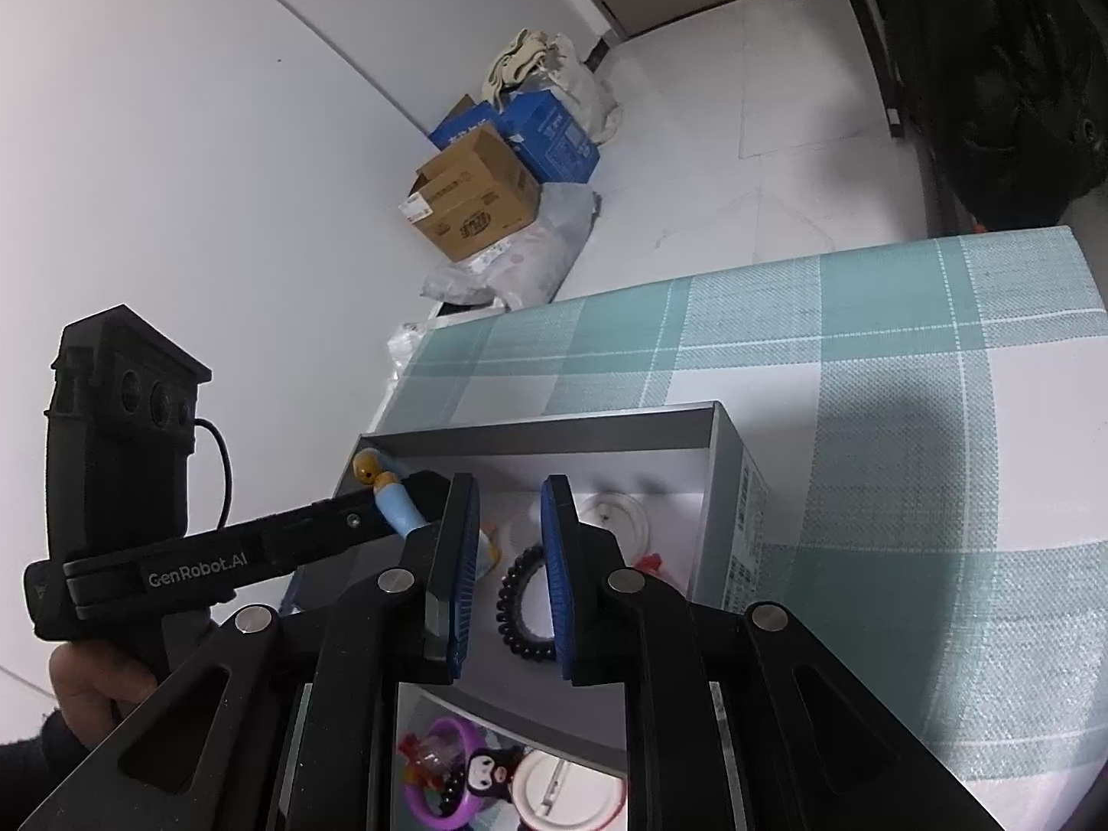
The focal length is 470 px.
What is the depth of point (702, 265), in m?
0.826
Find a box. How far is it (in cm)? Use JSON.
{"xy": [472, 193], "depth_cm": 102.3}
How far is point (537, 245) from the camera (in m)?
1.031
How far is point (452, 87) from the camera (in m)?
1.297
